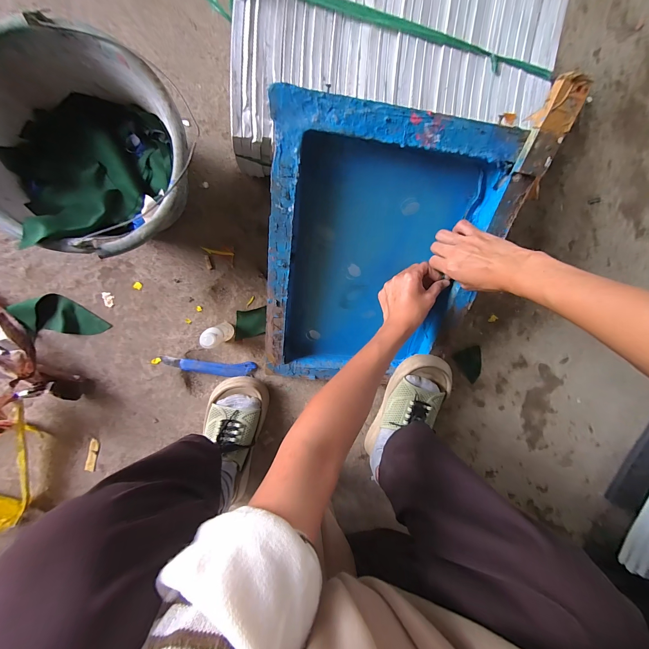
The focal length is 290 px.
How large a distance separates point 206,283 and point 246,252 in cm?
9.1

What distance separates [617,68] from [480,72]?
380mm

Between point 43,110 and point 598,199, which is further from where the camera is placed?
point 598,199

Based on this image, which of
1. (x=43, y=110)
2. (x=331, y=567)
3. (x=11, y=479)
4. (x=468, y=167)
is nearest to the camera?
(x=331, y=567)

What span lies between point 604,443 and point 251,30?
967 millimetres

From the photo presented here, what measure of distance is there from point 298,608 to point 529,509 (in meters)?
0.711

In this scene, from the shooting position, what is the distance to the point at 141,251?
501 mm

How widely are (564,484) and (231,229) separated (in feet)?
2.896

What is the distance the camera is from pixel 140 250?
1.637 ft

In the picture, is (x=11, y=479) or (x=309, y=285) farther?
(x=11, y=479)

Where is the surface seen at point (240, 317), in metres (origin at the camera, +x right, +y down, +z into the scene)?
(-0.153, -0.013, 0.525)

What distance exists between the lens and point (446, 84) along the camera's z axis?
369mm

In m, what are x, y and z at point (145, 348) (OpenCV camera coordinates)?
(-0.326, 0.044, 0.522)

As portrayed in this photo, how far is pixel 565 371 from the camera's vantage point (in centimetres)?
59.5

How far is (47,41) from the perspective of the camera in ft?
1.067

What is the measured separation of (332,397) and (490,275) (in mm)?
234

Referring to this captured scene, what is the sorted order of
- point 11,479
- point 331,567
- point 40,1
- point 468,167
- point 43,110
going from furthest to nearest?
point 11,479, point 40,1, point 43,110, point 468,167, point 331,567

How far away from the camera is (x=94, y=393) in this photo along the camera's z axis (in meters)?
0.522

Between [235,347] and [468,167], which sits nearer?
[468,167]

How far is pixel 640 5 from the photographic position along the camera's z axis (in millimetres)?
506

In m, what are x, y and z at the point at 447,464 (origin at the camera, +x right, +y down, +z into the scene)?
(0.142, 0.162, 0.332)

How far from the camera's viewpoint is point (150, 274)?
50.6cm

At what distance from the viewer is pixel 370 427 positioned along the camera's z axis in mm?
572
